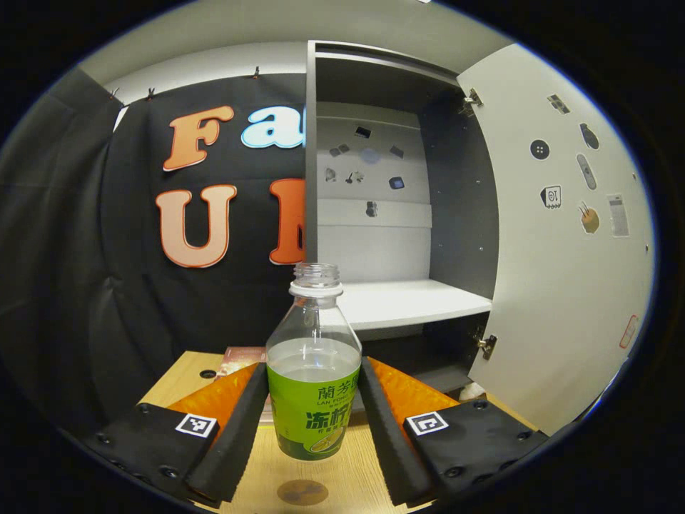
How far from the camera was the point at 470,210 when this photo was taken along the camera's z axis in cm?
45.4

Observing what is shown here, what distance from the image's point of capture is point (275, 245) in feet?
2.37

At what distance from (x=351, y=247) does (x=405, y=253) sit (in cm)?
15.5

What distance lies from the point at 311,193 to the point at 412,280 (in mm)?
445

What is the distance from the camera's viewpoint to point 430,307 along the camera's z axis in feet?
1.22

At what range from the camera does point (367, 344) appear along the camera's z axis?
0.59 meters

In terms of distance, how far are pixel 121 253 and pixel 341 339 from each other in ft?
3.12

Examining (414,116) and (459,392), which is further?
(414,116)

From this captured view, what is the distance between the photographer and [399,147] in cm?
60.4

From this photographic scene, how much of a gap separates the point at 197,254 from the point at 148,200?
1.131 ft

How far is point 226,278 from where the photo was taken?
0.70 metres

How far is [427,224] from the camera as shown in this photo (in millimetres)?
615

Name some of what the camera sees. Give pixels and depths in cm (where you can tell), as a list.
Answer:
- round brown coaster [302,492]
- clear bottle [312,371]
- wooden table [177,375]: 48.9 cm
- grey cabinet [462,214]: 48.5 cm

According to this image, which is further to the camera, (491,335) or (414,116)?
(414,116)

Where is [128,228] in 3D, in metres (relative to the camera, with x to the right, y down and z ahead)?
(-0.826, -0.138, 0.585)

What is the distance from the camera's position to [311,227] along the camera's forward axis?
284 mm

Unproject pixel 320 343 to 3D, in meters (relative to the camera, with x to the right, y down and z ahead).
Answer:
(-0.011, 0.053, 0.116)
